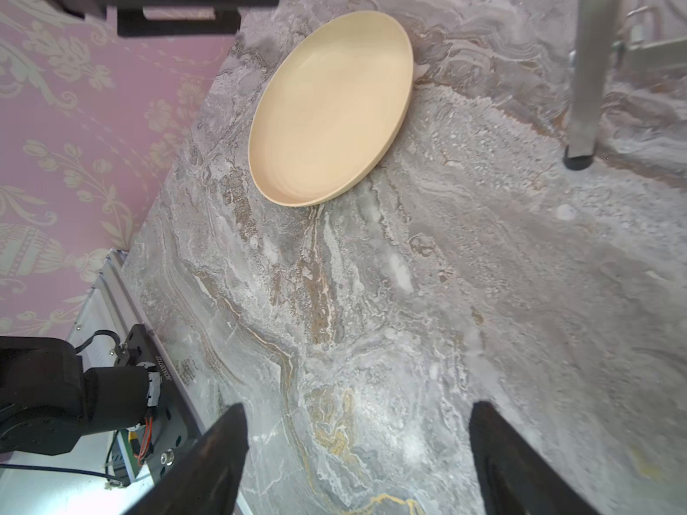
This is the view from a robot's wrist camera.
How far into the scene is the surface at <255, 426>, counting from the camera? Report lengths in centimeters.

around 27.5 centimeters

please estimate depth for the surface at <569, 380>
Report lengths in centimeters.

around 15.9 centimeters

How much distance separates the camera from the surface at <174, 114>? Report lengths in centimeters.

around 54.3 centimeters

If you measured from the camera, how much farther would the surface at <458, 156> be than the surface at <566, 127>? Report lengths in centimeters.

around 3.8 centimeters

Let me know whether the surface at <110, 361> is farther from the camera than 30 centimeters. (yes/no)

yes

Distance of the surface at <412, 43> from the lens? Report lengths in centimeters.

around 27.7 centimeters

